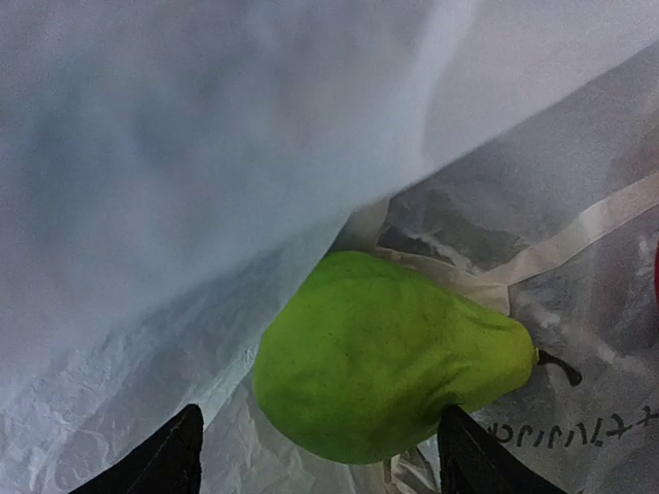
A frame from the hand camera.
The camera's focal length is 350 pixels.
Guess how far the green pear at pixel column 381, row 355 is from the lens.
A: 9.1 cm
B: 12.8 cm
A
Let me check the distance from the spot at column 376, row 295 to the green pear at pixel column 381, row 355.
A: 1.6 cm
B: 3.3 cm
A
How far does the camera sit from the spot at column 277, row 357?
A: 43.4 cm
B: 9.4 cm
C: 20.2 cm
B
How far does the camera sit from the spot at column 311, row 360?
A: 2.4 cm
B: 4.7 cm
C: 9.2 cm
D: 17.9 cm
C
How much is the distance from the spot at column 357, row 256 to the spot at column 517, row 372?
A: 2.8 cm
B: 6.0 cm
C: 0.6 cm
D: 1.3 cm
B
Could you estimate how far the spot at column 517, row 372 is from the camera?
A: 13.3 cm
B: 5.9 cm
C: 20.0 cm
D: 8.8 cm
D
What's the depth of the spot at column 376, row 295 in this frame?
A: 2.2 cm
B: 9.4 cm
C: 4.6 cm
B
